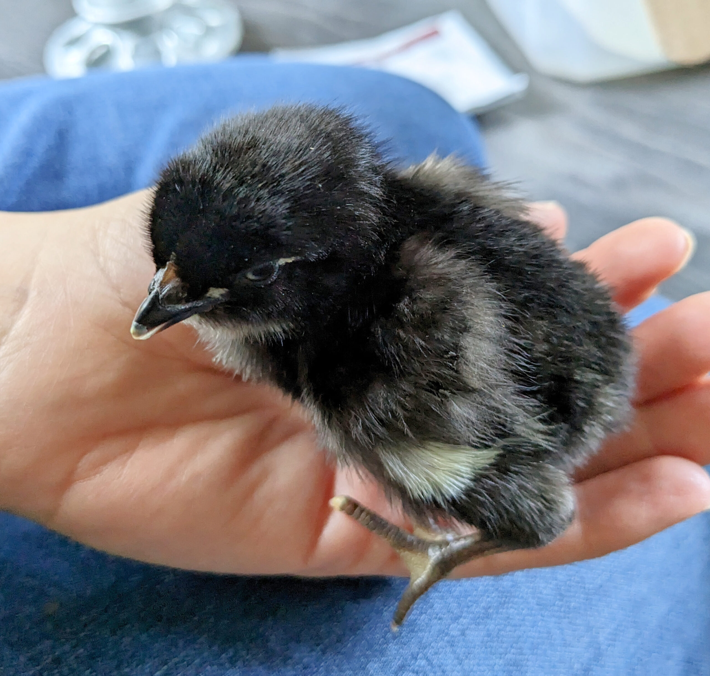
The blurred white package located at [431, 61] or the black baby chick located at [394, 325], which one's closer? Answer: The black baby chick
To pick up the black baby chick located at [394, 325], how wide is it across? Roughly is fine. Answer: Roughly 5 centimetres
How far is the black baby chick located at [394, 325] from the blurred white package located at [431, 61]? Roughly is fine. Answer: Roughly 21 centimetres
